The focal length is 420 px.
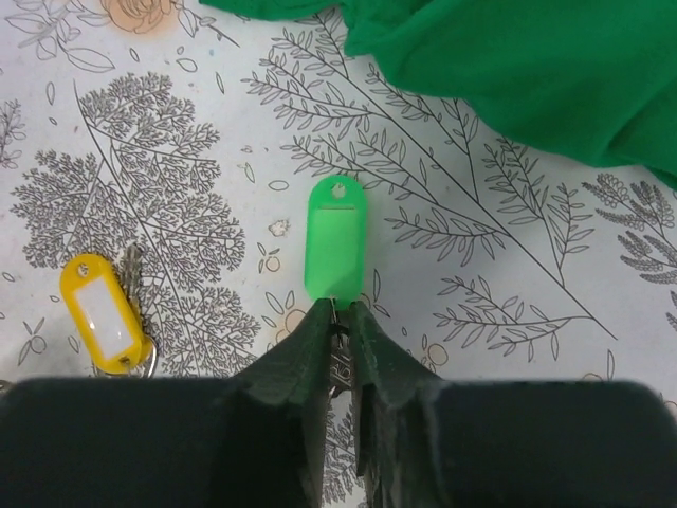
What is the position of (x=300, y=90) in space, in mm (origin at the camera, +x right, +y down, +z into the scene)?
(-15, -63, 154)

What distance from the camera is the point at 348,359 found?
152 millimetres

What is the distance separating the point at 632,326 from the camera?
0.476ft

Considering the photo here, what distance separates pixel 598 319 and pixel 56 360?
204mm

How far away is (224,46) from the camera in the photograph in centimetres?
15.6

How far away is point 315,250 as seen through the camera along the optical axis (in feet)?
0.488

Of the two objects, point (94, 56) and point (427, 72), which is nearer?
point (427, 72)

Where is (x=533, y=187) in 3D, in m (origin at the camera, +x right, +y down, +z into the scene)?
(0.069, -0.025, 0.148)

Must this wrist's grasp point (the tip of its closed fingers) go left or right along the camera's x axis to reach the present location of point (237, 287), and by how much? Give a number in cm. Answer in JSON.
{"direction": "left", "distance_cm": 3.9}

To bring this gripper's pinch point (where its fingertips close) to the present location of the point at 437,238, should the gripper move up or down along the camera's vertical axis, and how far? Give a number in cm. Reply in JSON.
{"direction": "up", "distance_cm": 2.6}

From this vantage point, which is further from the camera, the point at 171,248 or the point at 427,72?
the point at 171,248

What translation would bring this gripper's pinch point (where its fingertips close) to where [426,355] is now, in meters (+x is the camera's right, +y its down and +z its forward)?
(0.031, 0.016, 0.001)

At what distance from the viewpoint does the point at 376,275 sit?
0.152 m

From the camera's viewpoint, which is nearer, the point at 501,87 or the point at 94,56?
the point at 501,87

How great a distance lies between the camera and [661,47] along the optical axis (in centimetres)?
9.1

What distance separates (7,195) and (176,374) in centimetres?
9.8

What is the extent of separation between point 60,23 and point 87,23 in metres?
0.011

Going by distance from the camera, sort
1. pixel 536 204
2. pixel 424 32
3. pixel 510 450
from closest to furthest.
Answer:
pixel 510 450 → pixel 424 32 → pixel 536 204

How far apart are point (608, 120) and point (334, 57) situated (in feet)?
0.310

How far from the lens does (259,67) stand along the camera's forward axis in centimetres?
15.5

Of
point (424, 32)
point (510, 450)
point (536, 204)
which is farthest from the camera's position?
point (536, 204)

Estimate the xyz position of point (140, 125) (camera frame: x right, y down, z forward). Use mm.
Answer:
(-78, -51, 158)

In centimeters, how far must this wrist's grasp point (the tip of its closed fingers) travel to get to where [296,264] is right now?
2.4

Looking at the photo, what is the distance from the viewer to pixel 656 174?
0.410ft

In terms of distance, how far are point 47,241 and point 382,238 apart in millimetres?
131

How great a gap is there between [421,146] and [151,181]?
4.05 inches

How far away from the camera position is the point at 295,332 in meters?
0.110
